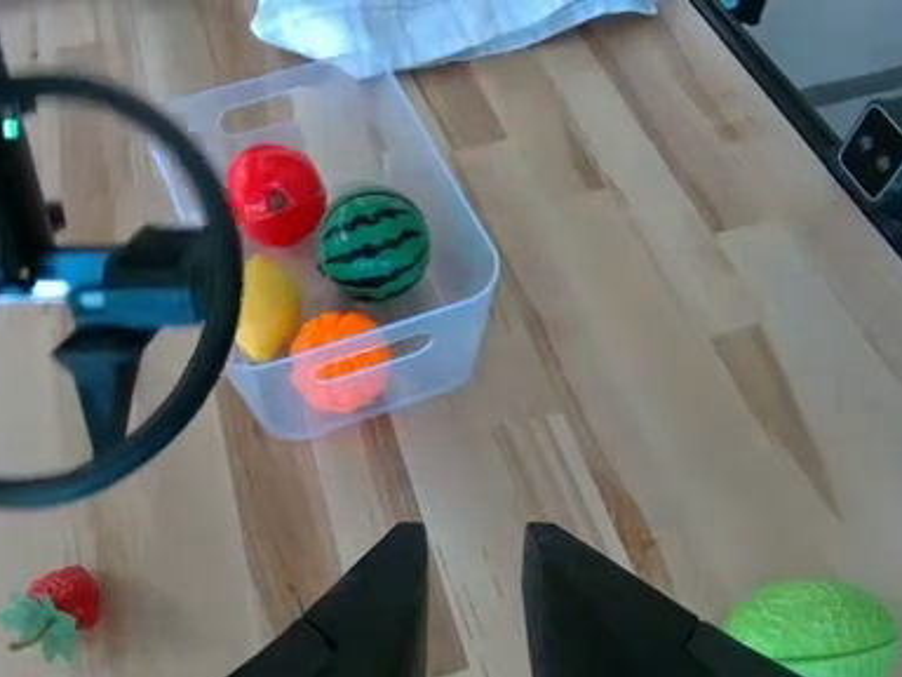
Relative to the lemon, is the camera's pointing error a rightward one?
yes
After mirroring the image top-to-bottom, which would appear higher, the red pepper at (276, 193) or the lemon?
the lemon
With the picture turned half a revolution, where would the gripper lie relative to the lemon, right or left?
left
